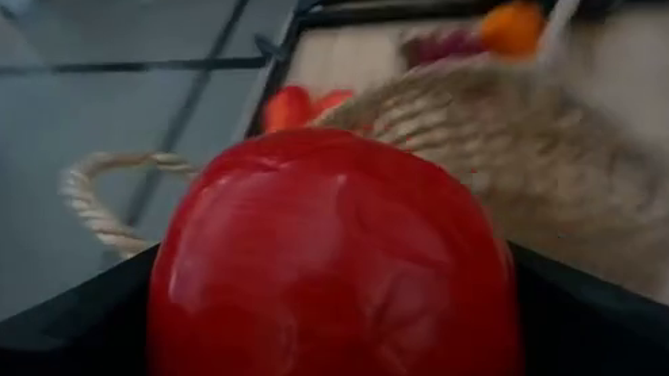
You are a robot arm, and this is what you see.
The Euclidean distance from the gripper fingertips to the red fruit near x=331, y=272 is 0.041 m.
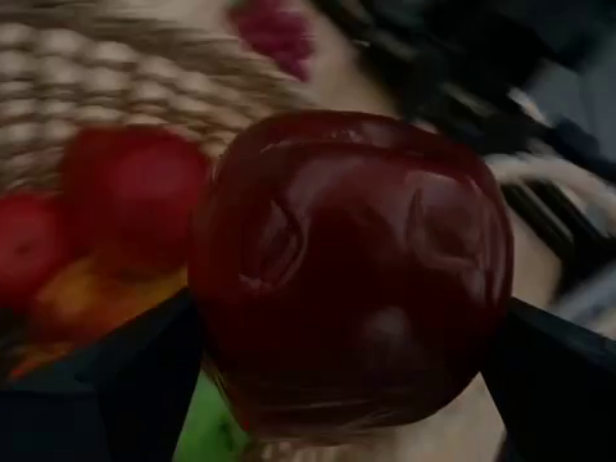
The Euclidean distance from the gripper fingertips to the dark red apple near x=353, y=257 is 0.035 m.
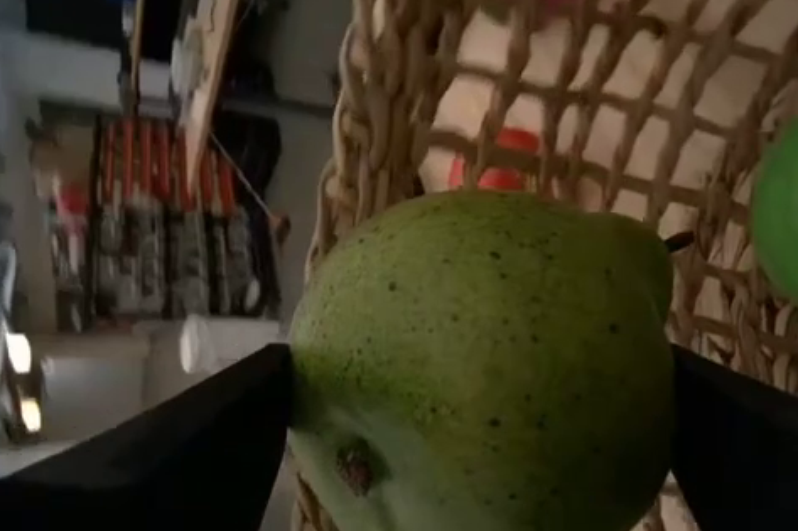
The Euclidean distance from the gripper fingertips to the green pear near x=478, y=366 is 0.032 m.
